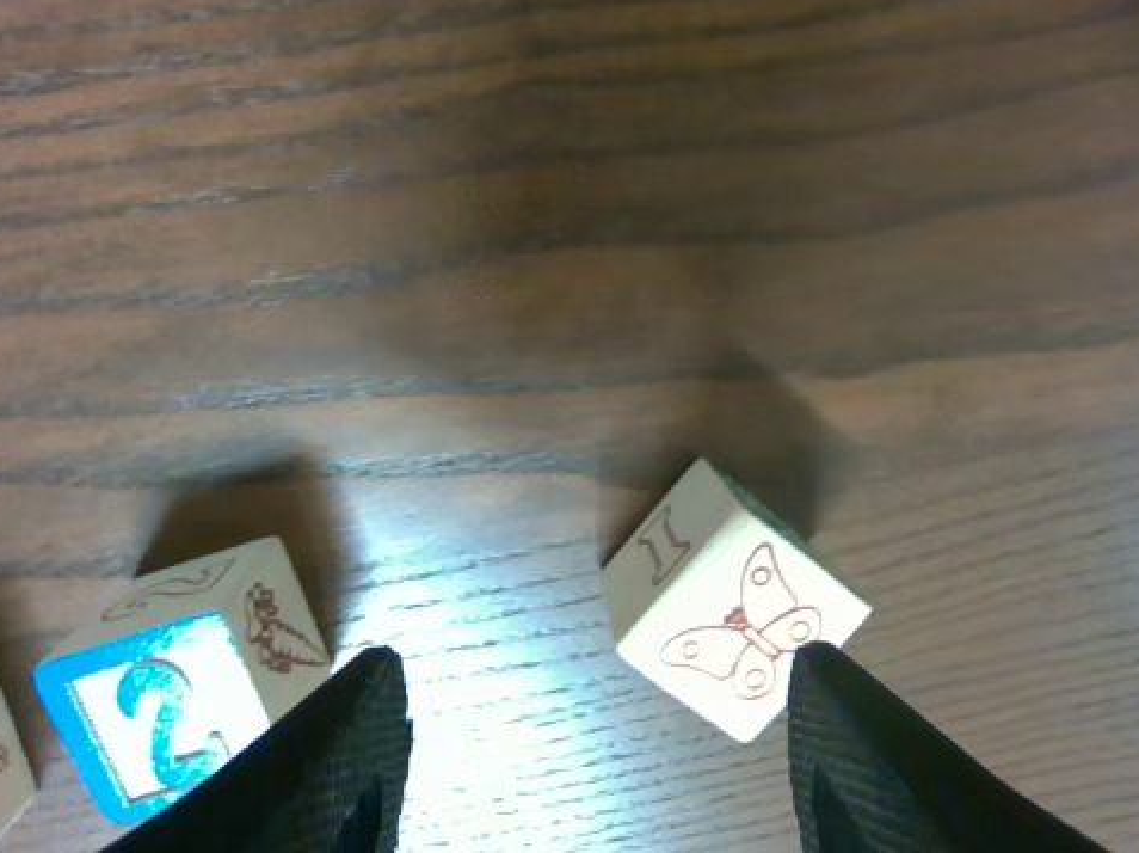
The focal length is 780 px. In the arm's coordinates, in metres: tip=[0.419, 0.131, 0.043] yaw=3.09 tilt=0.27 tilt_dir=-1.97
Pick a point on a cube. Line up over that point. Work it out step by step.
Cube: pixel (724, 593)
Going straight down, the gripper lands at: (562, 555)
Error right in the picture ≈ 0.023 m
Error up in the picture ≈ 0.004 m
Picture right, in the arm's axes = (cos(yaw), sin(yaw)) = (cos(3.09), sin(3.09)) = (-0.999, 0.052)
Picture up, in the arm's axes = (-sin(yaw), cos(yaw)) = (-0.052, -0.999)
Move = error right * picture right + error up * picture up = 0.023 * (-0.999, 0.052) + 0.004 * (-0.052, -0.999) = (-0.023, -0.003) m
New position = tip + move = (0.419, 0.131) + (-0.023, -0.003) = (0.396, 0.128) m
Distance to move = sqrt((-0.023)^2 + (-0.003)^2) = 0.023 m
Lined up before moving (within 0.02 m)? 0.023 >= 0.02, so no
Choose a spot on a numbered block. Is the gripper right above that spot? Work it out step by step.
Numbered block: pixel (194, 660)
Going straight down, the gripper lands at: (562, 555)
Error right in the picture ≈ -0.057 m
Error up in the picture ≈ -0.005 m
Picture right, in the arm's axes = (cos(yaw), sin(yaw)) = (cos(3.09), sin(3.09)) = (-0.999, 0.052)
Picture up, in the arm's axes = (-sin(yaw), cos(yaw)) = (-0.052, -0.999)
Move = error right * picture right + error up * picture up = -0.057 * (-0.999, 0.052) + (-0.005) * (-0.052, -0.999) = (0.057, 0.002) m
New position = tip + move = (0.419, 0.131) + (0.057, 0.002) = (0.476, 0.133) m
Distance to move = sqrt(0.057^2 + 0.002^2) = 0.057 m
Lined up (within 0.02 m)? 0.057 >= 0.02, so no
